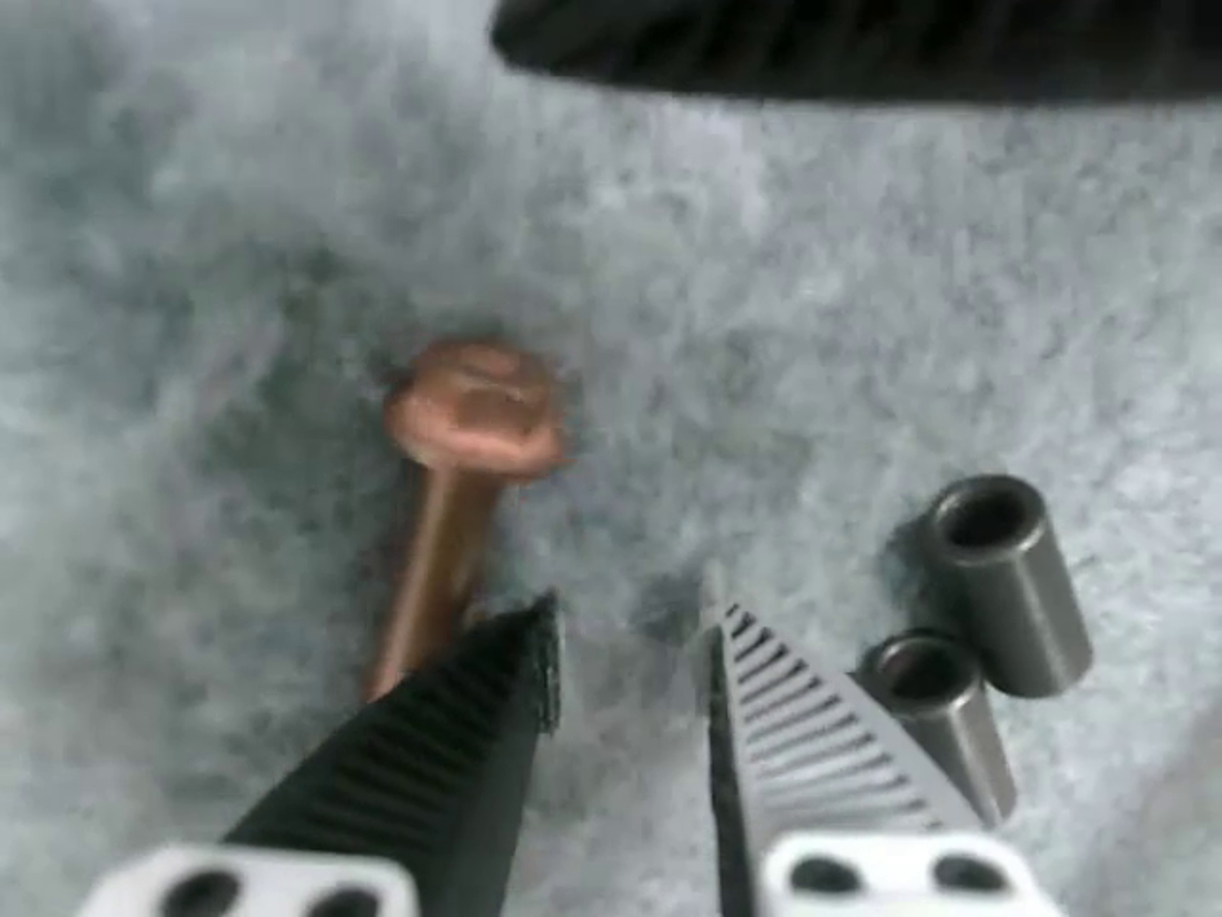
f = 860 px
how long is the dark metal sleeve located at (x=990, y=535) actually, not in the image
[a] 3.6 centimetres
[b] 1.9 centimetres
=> [a]
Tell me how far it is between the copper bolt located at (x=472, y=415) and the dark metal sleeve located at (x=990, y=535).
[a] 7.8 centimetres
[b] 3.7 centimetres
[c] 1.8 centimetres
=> [a]
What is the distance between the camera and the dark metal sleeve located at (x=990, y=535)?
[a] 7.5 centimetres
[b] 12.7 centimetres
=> [b]
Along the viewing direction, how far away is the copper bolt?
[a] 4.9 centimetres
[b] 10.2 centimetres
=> [b]
